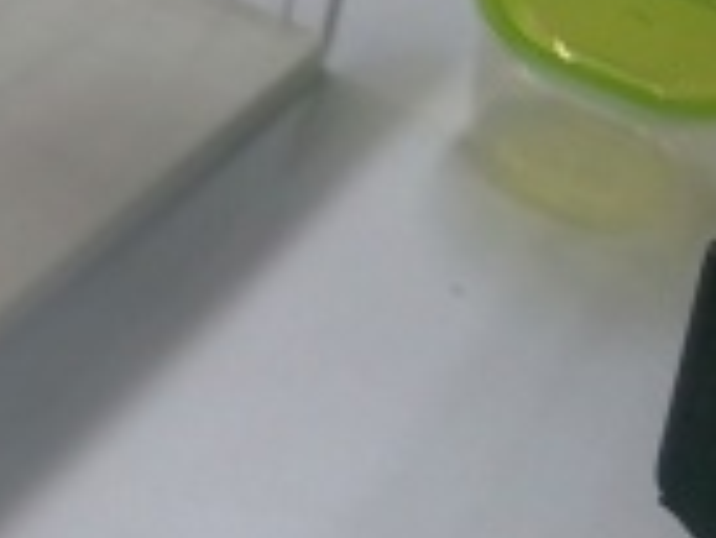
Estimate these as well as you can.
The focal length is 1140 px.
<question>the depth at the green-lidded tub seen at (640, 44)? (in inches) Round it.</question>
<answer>15</answer>
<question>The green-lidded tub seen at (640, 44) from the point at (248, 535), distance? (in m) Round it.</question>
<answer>0.20</answer>
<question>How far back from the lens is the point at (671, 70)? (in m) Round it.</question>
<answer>0.37</answer>
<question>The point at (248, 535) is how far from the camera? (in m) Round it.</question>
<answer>0.29</answer>
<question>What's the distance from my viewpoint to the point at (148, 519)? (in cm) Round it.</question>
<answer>28</answer>
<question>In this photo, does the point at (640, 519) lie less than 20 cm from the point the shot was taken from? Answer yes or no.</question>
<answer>no</answer>
